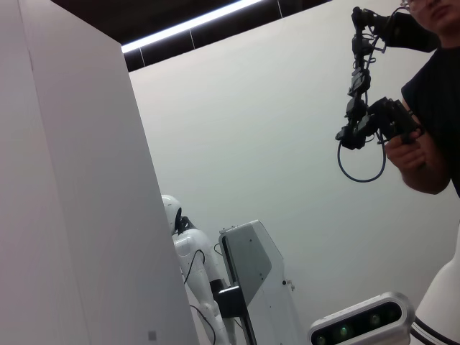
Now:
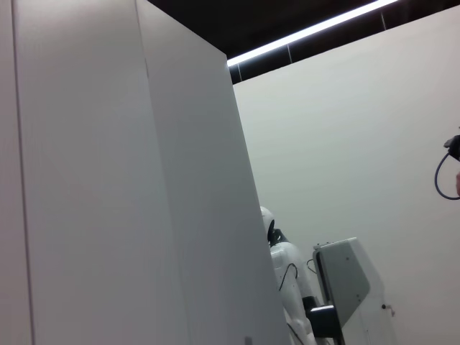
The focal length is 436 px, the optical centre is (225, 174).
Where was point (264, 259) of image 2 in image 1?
[168, 251]
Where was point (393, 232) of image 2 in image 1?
[292, 212]
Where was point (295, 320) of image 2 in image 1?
[204, 304]
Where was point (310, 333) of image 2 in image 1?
[217, 314]
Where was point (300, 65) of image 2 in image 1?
[203, 51]
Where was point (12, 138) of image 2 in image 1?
out of view
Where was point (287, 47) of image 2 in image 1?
[190, 32]
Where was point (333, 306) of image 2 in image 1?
[239, 286]
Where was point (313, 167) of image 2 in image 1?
[218, 152]
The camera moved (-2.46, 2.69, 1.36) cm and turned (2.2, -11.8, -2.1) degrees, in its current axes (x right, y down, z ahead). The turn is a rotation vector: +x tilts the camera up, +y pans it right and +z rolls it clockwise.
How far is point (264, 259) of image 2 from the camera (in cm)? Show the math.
Match in image 1: (168, 251)
Lens distortion: small
With the camera's turn undone = (168, 251) rotated by (-2.2, 11.8, 2.1) degrees = (255, 267)
Disparity in x = 255 - 264 = -9 px, too small to triangulate
Depth ~ 120.1 cm
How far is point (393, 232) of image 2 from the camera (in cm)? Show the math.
Match in image 1: (292, 212)
Lens distortion: small
With the camera's turn undone = (292, 212) rotated by (-2.2, 11.8, 2.1) degrees = (387, 236)
Disparity in x = 387 - 393 = -6 px, too small to triangulate
Depth ~ 284.6 cm
